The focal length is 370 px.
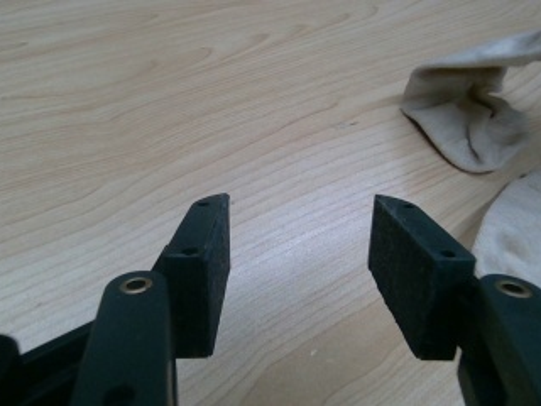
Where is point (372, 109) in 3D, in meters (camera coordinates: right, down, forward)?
(0.069, -0.063, 0.248)

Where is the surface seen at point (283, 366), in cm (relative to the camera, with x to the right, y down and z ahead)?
(0.5, 6.6, 14.7)

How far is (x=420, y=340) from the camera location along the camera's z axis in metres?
0.078

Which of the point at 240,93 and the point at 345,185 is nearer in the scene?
the point at 345,185

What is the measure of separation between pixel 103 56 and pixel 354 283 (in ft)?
0.747

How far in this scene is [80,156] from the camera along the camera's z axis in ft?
0.663

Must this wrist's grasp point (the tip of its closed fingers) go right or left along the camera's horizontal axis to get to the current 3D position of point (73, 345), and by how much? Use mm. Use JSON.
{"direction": "left", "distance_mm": 43}

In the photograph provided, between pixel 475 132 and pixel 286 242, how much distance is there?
0.511 feet

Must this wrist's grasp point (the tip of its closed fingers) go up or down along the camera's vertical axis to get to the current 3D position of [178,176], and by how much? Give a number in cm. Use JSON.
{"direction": "up", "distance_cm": 2.2}

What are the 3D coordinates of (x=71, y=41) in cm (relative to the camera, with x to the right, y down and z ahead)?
(-14.5, -11.8, 26.5)

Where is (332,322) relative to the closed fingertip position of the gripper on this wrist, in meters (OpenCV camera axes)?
(0.019, 0.044, 0.046)

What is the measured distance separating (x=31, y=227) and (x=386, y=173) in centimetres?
18.9

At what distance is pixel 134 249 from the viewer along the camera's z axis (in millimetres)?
172

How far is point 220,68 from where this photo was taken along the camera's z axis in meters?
0.261

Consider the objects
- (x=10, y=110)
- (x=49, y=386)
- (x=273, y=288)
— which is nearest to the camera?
(x=49, y=386)

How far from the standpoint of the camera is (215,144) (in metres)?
0.216

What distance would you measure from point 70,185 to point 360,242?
15.3cm

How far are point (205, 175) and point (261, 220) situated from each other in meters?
0.042

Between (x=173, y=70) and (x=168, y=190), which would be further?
(x=173, y=70)

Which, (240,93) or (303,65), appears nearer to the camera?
(240,93)

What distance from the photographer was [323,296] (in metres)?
0.166

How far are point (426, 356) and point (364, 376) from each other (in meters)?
0.078

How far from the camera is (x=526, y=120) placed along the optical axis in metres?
0.254

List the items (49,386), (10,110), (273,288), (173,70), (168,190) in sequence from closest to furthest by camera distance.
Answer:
(49,386)
(273,288)
(168,190)
(10,110)
(173,70)

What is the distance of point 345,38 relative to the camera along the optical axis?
299mm

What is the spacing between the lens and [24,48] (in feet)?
0.837

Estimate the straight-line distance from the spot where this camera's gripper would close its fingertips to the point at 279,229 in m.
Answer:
0.072
